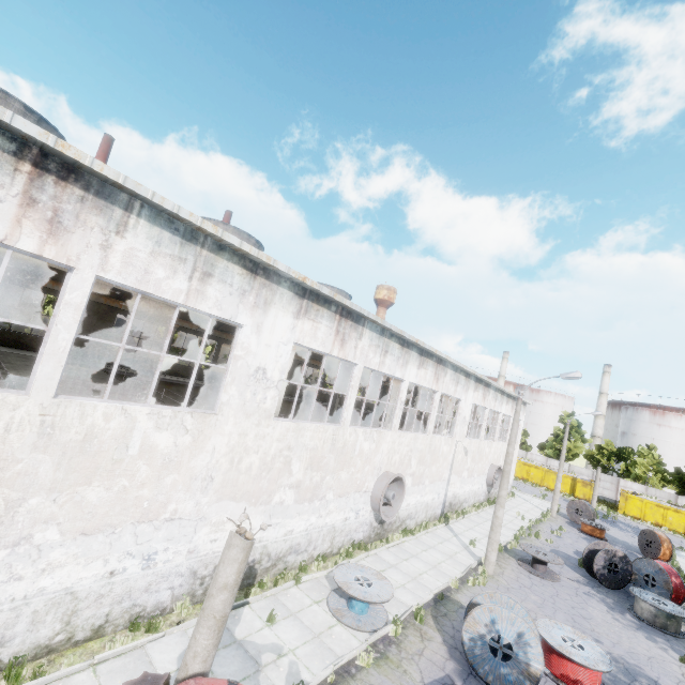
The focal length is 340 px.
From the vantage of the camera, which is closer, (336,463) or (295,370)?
(336,463)

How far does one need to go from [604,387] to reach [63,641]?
9284 centimetres

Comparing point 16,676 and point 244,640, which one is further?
point 244,640

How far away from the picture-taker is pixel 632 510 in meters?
40.6

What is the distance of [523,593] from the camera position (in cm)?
1532

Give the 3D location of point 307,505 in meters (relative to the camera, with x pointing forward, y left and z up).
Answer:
(12.84, 1.30, -6.12)

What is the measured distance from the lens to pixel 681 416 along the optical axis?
218 feet

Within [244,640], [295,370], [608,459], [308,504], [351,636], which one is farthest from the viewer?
[608,459]

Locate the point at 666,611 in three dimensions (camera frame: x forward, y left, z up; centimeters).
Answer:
(1502, -1419, -1180)

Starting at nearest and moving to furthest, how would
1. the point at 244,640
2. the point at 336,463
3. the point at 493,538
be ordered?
the point at 244,640, the point at 336,463, the point at 493,538

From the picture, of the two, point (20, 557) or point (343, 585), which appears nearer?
point (20, 557)

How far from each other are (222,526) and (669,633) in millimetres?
19808

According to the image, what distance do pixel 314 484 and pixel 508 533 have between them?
1783 cm

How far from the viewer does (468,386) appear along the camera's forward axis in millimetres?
23891

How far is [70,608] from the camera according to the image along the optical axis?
24.5 feet

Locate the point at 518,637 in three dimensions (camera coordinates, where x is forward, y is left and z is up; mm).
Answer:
(9422, -4843, -8112)

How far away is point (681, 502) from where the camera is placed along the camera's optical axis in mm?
43281

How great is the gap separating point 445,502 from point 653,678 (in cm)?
1205

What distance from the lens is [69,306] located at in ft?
22.6

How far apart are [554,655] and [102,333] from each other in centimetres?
2768

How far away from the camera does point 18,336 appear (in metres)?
19.8

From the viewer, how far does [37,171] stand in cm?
632

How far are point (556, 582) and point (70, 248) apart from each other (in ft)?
78.2
